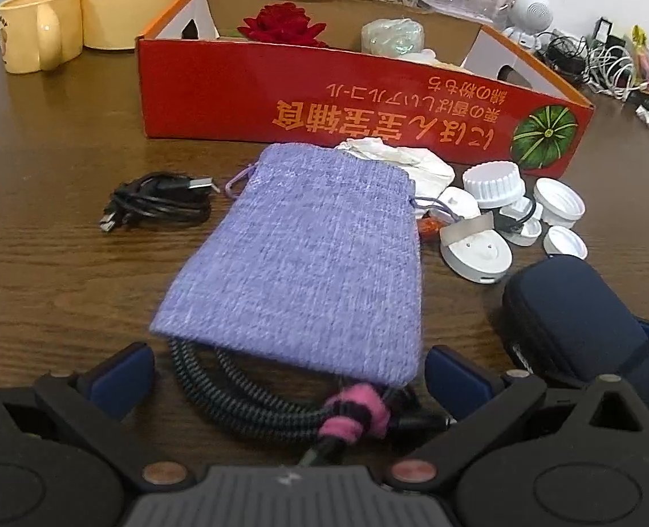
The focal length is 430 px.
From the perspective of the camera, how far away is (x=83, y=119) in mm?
274

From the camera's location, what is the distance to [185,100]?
244mm

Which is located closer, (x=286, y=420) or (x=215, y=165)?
(x=286, y=420)

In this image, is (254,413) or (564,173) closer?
(254,413)

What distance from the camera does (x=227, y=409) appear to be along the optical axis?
0.138 meters

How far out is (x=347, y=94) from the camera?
252 millimetres

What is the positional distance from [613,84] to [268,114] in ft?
2.456

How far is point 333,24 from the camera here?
1.370 ft

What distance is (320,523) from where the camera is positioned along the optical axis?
5.1cm

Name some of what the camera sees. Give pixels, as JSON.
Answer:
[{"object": "limp braided cable", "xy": [236, 399]}]

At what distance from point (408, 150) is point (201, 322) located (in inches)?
7.57

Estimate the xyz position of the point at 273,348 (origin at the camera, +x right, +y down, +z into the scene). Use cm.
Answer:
(-1.7, 2.9, 14.2)

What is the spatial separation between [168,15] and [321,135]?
0.150 meters

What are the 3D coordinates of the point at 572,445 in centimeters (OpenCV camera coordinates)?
(4.5, 3.3, 6.2)

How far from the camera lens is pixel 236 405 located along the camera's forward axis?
0.453 ft

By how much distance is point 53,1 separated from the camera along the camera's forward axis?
296 mm

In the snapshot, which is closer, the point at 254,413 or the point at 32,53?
the point at 254,413

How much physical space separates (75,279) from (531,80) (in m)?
0.400
